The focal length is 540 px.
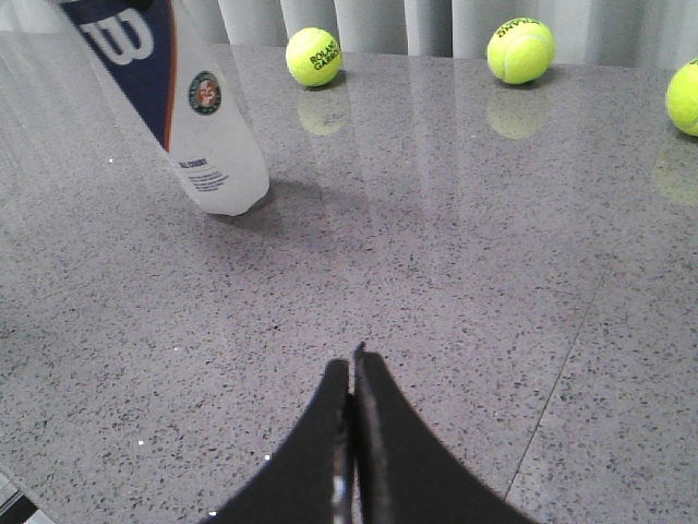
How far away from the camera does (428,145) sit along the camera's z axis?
20.08 inches

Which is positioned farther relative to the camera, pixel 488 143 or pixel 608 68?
pixel 608 68

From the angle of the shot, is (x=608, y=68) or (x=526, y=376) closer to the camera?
(x=526, y=376)

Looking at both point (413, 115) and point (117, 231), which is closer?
point (117, 231)

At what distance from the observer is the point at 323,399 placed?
0.09 m

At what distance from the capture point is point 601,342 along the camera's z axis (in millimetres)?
297

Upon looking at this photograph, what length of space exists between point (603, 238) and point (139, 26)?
330 mm

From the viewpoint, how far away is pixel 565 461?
24.6cm

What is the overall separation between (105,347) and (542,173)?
1.160 ft

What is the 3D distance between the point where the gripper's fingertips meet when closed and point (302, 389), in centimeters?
19.0

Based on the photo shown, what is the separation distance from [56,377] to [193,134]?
188mm

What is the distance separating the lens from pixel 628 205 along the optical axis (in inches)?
15.39

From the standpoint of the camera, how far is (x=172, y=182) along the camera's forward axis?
0.52m

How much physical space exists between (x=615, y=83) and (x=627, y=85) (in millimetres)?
12

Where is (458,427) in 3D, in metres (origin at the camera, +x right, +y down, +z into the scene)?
(0.056, 0.088, 0.267)

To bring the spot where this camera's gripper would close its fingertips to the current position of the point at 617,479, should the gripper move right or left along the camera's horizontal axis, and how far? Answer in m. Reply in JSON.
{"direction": "right", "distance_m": 0.116}

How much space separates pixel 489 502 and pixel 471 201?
37.5 centimetres

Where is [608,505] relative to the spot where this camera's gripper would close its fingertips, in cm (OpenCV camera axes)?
(10.8, 7.6, 11.2)

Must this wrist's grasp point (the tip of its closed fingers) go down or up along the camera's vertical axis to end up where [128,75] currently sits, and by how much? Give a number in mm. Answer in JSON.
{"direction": "up", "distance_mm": 146}

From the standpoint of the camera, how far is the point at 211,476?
0.869 feet

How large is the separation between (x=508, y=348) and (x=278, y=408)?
0.13 m

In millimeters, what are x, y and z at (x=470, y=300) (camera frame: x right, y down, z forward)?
(78, 32, 335)

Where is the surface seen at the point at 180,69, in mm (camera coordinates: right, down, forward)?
(-111, -121, 363)

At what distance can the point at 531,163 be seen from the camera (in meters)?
0.46

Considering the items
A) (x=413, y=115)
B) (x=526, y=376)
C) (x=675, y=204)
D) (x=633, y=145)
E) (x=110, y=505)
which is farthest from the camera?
(x=413, y=115)

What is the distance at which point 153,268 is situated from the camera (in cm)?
41.2

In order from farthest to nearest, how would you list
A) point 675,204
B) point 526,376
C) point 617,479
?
1. point 675,204
2. point 526,376
3. point 617,479
